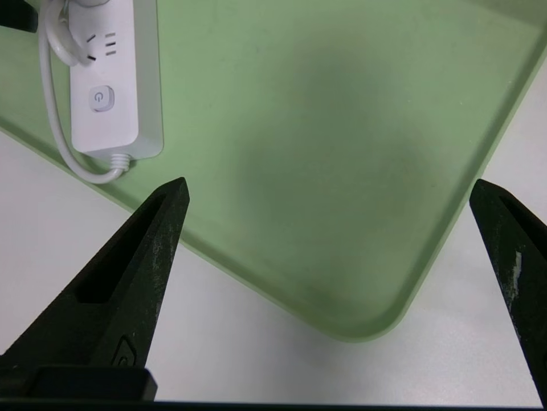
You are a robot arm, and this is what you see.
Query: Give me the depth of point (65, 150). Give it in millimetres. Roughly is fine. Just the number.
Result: 257
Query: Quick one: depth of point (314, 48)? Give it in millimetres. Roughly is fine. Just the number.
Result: 246
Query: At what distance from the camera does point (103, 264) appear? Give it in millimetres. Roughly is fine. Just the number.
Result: 83
